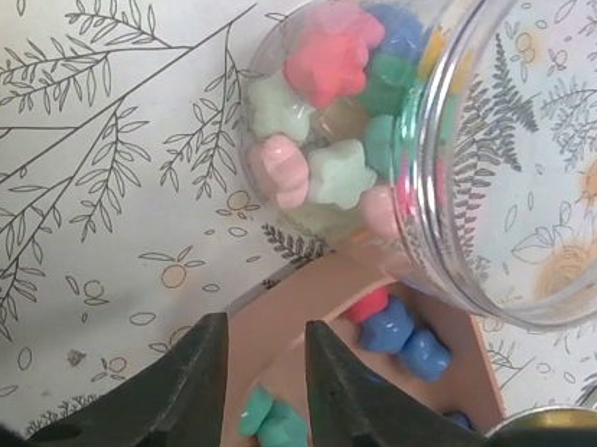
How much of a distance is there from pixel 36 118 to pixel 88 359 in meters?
0.078

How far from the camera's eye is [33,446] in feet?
0.121

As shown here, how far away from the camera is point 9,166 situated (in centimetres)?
15.9

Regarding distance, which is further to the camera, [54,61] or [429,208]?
[54,61]

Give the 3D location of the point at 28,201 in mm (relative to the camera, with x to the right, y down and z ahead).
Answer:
(-80, -7, 163)

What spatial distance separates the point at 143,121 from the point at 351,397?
11.8cm

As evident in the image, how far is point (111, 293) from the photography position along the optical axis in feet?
0.592

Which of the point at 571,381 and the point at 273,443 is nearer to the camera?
the point at 273,443

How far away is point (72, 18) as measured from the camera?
160 millimetres

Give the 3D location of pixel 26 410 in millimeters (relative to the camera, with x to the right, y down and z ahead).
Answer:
(-88, 60, 174)

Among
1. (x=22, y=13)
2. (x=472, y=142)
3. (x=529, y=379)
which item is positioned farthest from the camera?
(x=529, y=379)

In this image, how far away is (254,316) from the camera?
18.8 cm

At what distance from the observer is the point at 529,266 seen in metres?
0.273

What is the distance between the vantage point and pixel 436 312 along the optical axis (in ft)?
0.705

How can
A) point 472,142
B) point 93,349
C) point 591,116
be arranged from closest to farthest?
point 93,349 < point 472,142 < point 591,116

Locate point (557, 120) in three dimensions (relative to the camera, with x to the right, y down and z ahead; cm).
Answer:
(11.5, -4.6, 26.0)

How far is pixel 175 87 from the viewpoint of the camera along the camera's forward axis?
0.581 feet

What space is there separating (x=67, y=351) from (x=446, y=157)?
5.24 inches

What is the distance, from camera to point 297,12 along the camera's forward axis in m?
0.188

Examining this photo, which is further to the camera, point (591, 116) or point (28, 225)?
point (591, 116)

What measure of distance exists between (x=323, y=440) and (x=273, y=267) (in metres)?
0.114

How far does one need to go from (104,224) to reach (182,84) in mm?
50

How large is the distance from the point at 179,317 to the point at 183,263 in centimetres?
2.0
